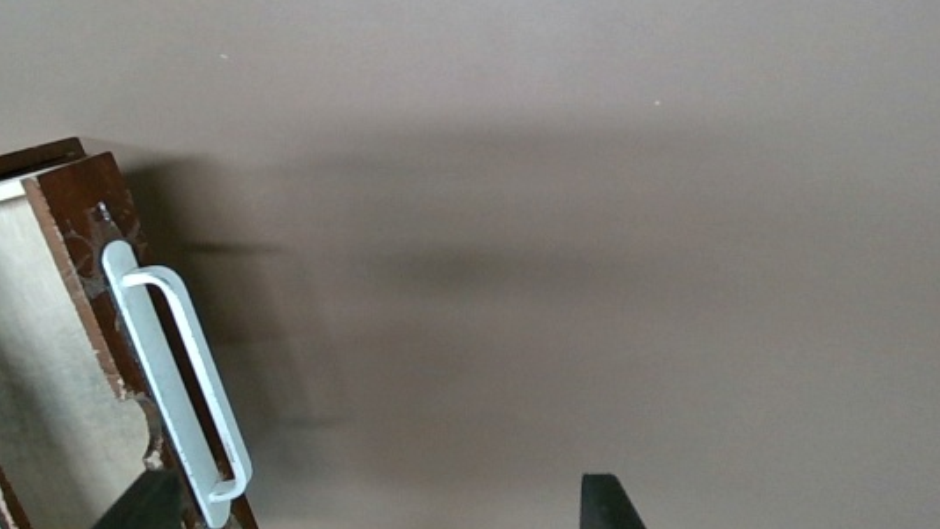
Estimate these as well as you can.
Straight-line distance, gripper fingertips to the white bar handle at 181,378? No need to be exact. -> Approximately 14 inches.
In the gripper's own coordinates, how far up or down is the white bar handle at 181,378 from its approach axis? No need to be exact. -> 4 inches down.
